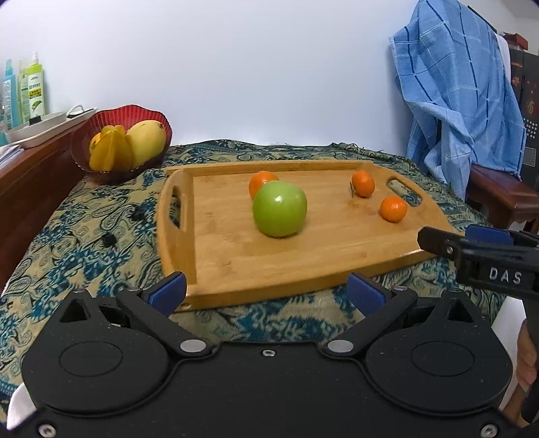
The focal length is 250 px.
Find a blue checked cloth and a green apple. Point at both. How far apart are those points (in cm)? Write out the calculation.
Blue checked cloth: at (462, 101), depth ≈ 55.8 cm
Green apple: at (280, 208), depth ≈ 25.4 cm
Gap across the image ≈ 69.2 cm
Depth gap = 55.8 − 25.4 = 30.4 cm
Total distance = √(gap across the image² + depth gap²) = √(69.2² + 30.4²) = 75.6 cm
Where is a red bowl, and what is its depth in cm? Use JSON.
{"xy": [121, 170], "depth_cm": 40.1}
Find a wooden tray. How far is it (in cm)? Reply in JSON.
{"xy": [236, 256], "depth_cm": 24.7}
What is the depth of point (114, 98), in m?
0.557
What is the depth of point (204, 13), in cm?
49.3
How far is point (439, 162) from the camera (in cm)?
64.1
